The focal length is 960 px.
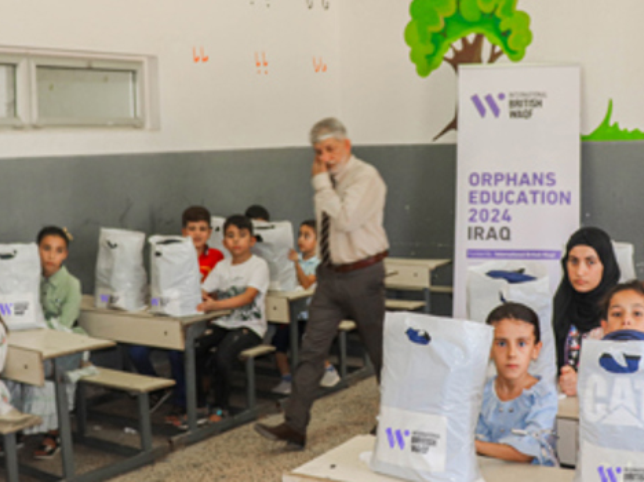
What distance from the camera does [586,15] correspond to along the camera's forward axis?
6.29 metres

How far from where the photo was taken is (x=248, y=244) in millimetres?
5136

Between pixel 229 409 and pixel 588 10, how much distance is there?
11.5ft

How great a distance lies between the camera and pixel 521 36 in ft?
21.4

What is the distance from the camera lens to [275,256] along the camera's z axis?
5434mm

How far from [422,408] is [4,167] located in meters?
3.40

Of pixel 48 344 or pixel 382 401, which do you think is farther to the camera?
pixel 48 344

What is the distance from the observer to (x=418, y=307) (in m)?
6.05

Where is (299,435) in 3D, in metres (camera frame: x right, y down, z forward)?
(-0.10, 0.87, 4.32)

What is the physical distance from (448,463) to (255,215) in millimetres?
3971

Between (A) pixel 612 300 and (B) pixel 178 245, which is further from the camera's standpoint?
(B) pixel 178 245

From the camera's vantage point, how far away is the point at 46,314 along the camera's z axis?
15.5ft

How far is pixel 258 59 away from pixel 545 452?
4434 millimetres

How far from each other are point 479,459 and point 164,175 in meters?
3.85

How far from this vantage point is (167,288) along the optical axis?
463cm

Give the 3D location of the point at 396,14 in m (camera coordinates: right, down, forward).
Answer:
(0.54, -1.65, 6.98)

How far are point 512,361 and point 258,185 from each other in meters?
4.13

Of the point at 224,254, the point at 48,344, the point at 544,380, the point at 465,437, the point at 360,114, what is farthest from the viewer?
the point at 360,114

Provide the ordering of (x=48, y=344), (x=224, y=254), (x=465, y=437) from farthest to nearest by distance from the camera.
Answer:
(x=224, y=254) → (x=48, y=344) → (x=465, y=437)

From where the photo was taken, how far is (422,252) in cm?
719

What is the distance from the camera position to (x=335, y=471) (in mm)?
2316

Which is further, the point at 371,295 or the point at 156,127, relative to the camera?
the point at 156,127

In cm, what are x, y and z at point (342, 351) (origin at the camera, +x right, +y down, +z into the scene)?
(12, 66, 573)
